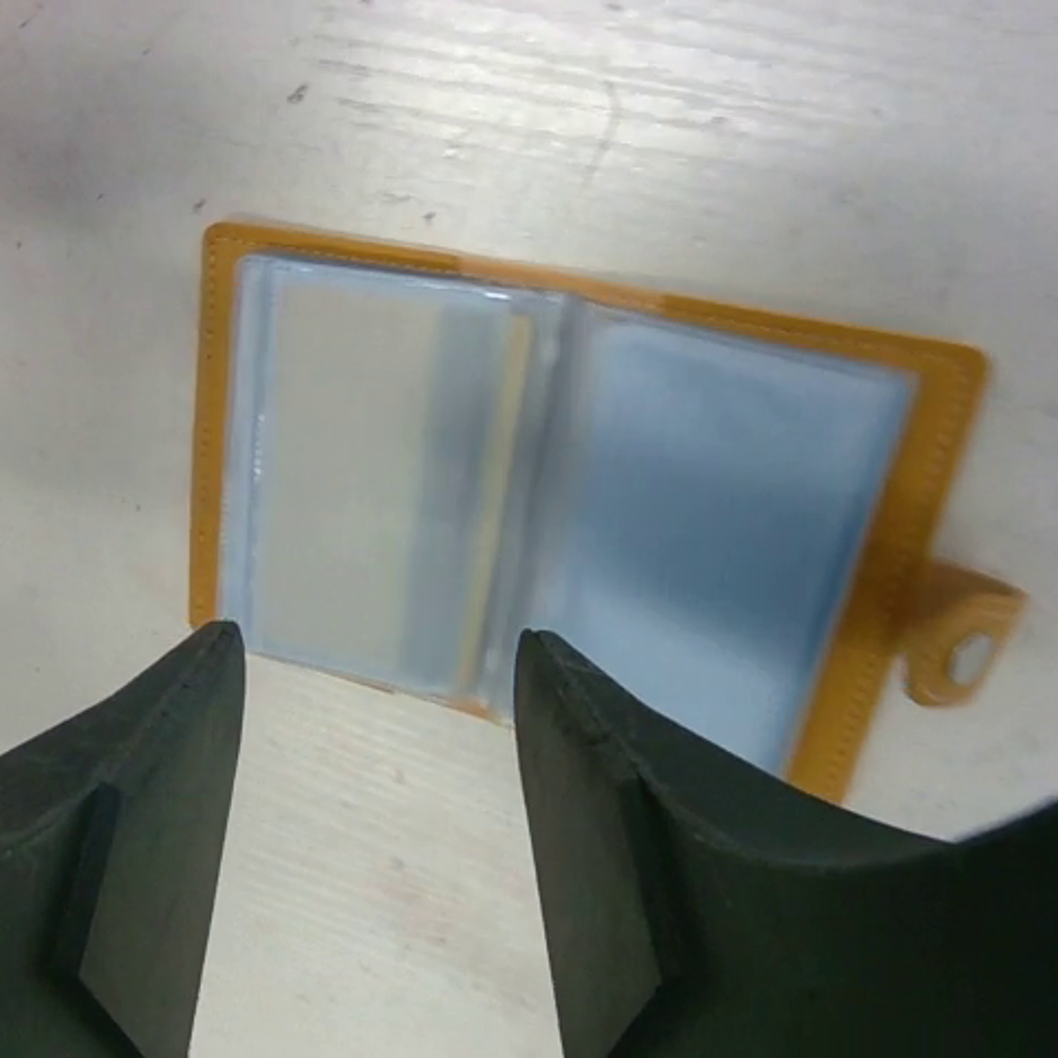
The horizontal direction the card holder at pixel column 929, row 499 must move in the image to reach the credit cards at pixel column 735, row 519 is left.
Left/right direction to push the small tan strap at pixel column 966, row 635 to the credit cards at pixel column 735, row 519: left.
